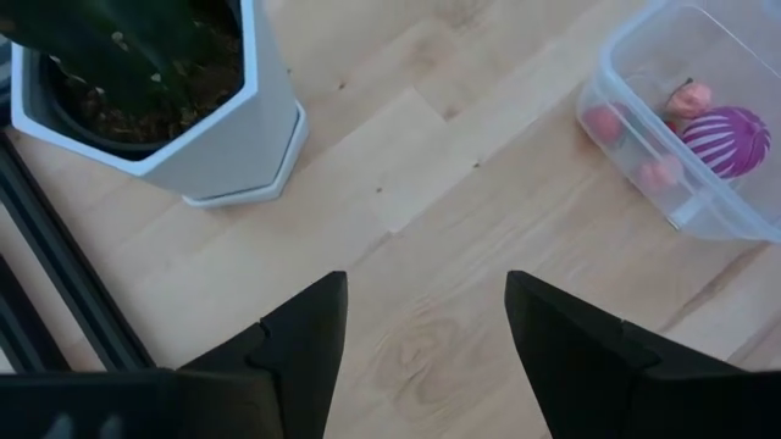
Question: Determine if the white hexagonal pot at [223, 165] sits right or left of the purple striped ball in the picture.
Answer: Left.

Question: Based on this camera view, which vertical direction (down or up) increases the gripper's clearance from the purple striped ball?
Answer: Down.

